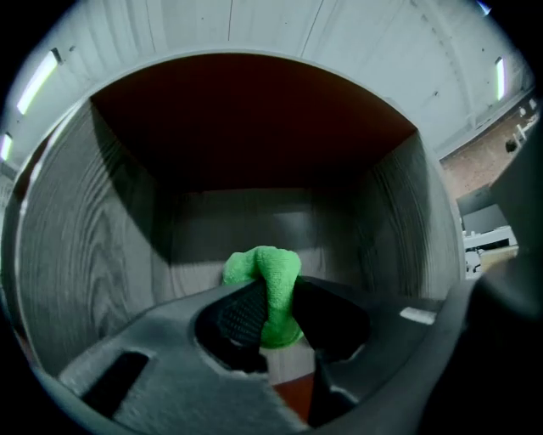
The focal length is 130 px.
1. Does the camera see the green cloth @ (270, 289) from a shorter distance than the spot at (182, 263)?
yes
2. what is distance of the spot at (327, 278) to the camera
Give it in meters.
I'd say 0.15 m.
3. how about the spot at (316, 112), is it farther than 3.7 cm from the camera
yes
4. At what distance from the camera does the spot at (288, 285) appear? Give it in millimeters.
The camera is 85 mm from the spot at (288, 285).
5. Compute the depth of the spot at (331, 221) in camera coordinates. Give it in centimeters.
Roughly 17 cm from the viewpoint.
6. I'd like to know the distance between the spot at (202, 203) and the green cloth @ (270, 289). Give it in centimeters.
Around 12 cm, point to point.
